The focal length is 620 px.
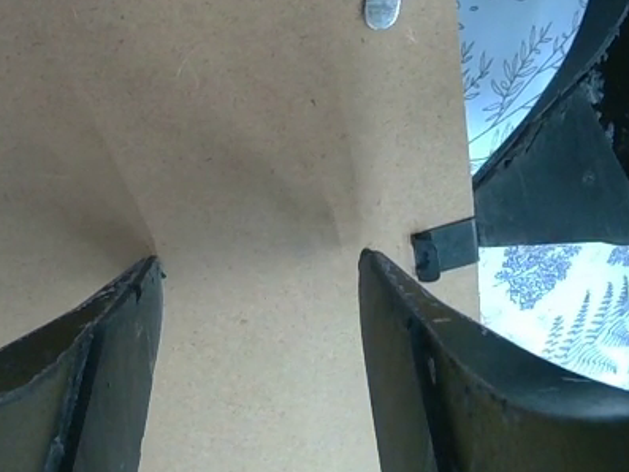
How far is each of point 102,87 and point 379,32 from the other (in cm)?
6.3

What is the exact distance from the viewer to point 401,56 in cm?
14.3

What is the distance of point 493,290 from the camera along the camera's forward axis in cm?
30.8

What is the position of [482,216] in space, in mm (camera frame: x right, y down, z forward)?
(44, -6, 168)

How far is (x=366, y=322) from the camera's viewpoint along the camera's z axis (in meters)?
0.14

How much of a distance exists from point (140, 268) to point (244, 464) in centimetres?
8.0

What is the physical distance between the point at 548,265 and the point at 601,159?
148 millimetres

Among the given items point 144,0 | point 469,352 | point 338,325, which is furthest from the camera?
point 338,325

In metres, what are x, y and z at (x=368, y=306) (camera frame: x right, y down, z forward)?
(0.011, 0.015, 0.135)

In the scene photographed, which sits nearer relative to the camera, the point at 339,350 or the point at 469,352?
the point at 469,352

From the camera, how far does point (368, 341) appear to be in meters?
0.14

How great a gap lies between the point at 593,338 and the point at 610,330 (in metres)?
0.02

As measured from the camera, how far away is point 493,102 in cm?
24.5

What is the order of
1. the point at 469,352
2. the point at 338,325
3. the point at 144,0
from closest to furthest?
the point at 469,352
the point at 144,0
the point at 338,325

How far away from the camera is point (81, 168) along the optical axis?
0.446 ft

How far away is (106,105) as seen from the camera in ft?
0.43

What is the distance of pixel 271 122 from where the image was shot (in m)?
0.14

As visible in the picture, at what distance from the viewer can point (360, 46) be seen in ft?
0.46

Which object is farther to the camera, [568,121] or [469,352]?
[568,121]

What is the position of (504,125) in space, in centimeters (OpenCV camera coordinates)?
(7.7, -4.5, 25.5)

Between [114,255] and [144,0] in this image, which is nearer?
[144,0]

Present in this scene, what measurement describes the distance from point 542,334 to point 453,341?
28.2 centimetres

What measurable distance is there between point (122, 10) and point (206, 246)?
5.8 cm
